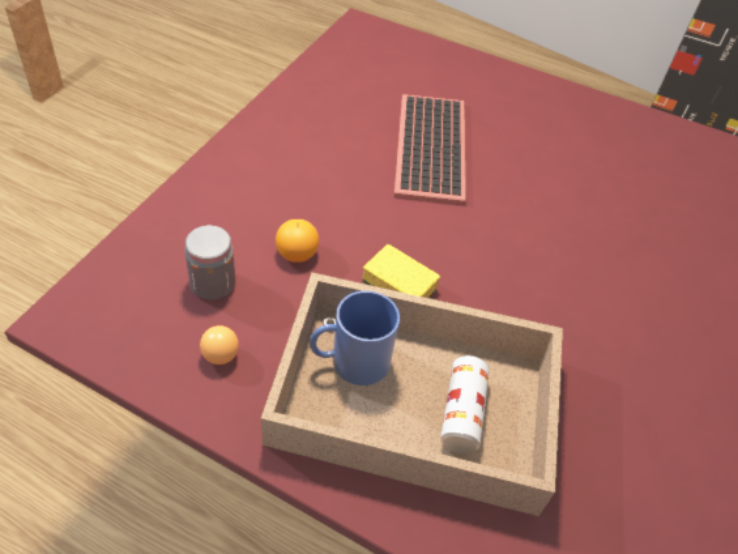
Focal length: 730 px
d(the keyboard at (x=431, y=150), the mug at (x=367, y=324)): 18 in
the sponge at (x=400, y=273) camera depth: 47 in
viewer distance to the jar at (x=210, y=261): 43 in
the surface at (x=392, y=451) or the keyboard at (x=431, y=150) in front: The surface at (x=392, y=451)
the surface at (x=528, y=258) distance from lens: 50 in
extra camera distance the mug at (x=367, y=324) compared to the surface at (x=355, y=438): 6 in
